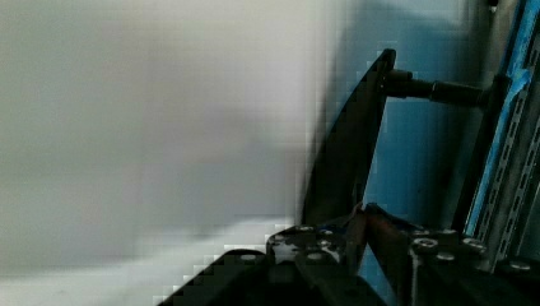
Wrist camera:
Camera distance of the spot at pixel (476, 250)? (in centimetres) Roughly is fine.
about 12 cm

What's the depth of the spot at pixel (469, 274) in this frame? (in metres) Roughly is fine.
about 0.10 m

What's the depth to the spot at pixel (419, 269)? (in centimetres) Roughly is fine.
about 12 cm

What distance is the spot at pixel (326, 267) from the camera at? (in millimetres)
about 95 mm

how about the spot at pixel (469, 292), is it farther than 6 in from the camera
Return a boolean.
false

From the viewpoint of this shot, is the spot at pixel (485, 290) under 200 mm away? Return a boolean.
true

